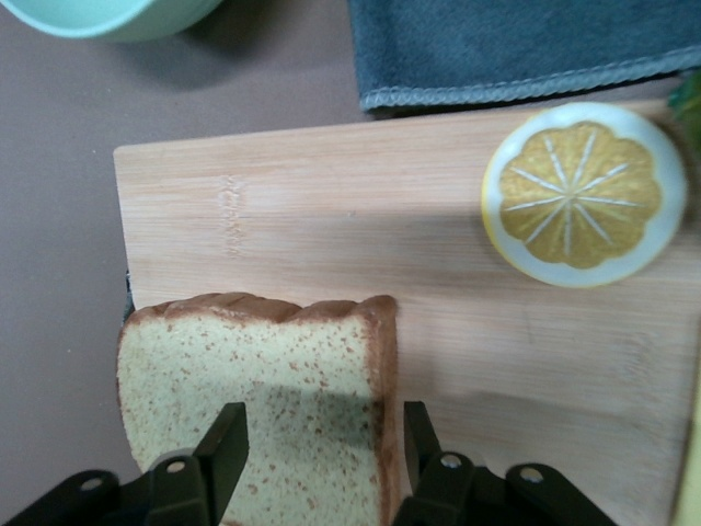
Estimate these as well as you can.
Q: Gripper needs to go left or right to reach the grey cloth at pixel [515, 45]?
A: Right
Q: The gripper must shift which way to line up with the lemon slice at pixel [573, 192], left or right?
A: Right
